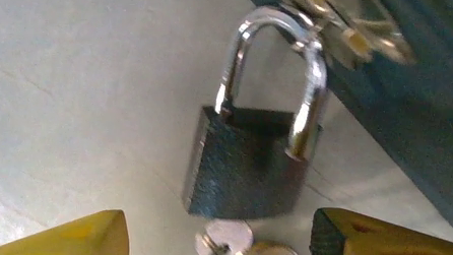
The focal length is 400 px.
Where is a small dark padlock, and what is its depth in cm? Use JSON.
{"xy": [252, 153], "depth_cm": 9.6}
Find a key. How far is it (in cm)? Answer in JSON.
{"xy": [234, 235], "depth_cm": 11.9}
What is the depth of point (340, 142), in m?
0.120
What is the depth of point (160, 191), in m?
0.119
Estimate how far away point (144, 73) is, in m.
0.120
